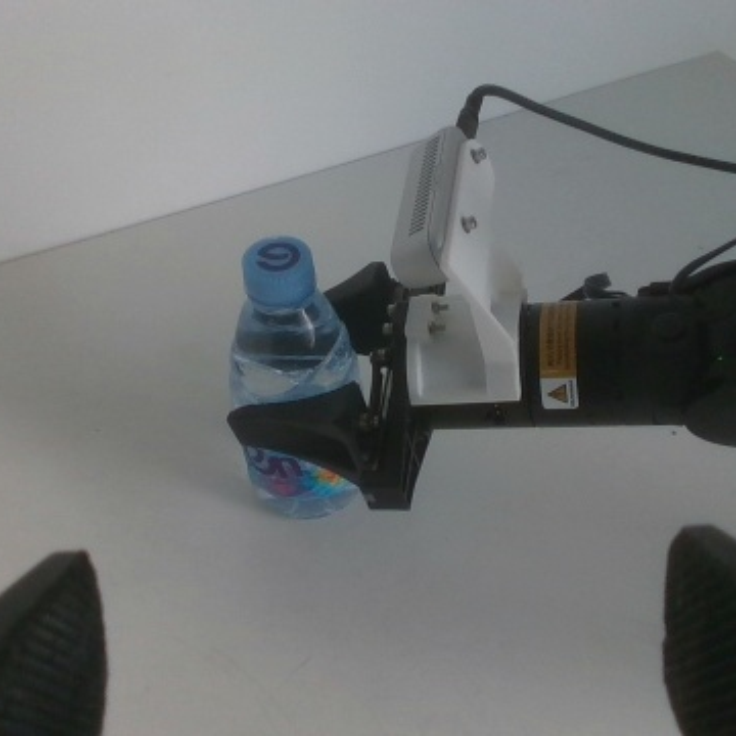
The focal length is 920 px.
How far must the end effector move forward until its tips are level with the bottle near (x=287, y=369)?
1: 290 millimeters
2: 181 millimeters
1

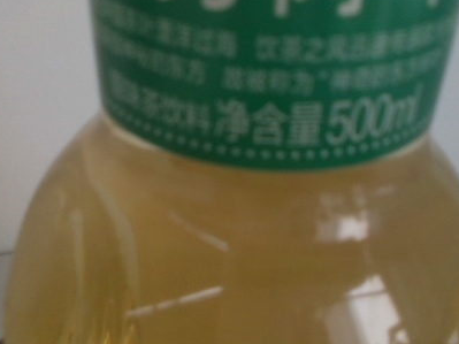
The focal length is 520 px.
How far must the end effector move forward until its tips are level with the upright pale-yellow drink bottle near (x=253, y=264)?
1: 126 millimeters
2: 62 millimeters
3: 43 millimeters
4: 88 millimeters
1

